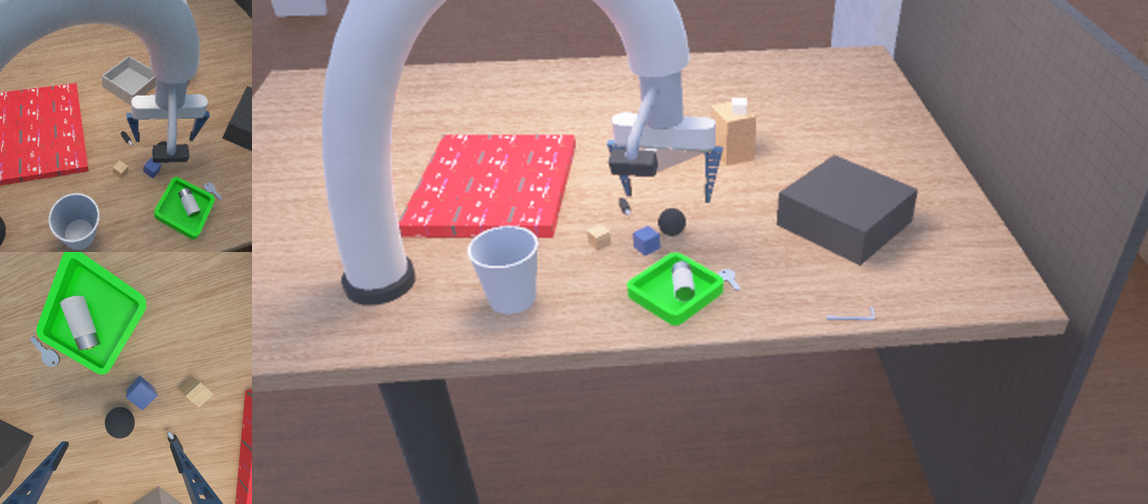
Operator: Check if the battery seen at (80, 322) is closer to camera than the plug seen at (173, 438).
Robot: Yes
Operator: how far away is the plug seen at (173, 438) from pixel (109, 303)
Robot: 19.7 centimetres
Operator: Say which is nearer to the lens: pixel (151, 437) or the cube seen at (141, 393).
Robot: The cube seen at (141, 393)
Operator: Looking at this photo, is pixel (85, 312) or the ball seen at (119, 422) farther from where the picture was taken?
Robot: The ball seen at (119, 422)
Operator: Camera-to-pixel (85, 270) range?
Robot: 14.3 centimetres
Operator: what's the real distance the cube seen at (141, 393) to the ball seen at (119, 422)
Robot: 4.4 centimetres
Operator: how far apart the key seen at (46, 354) and pixel (151, 437)
Robot: 19.2 centimetres
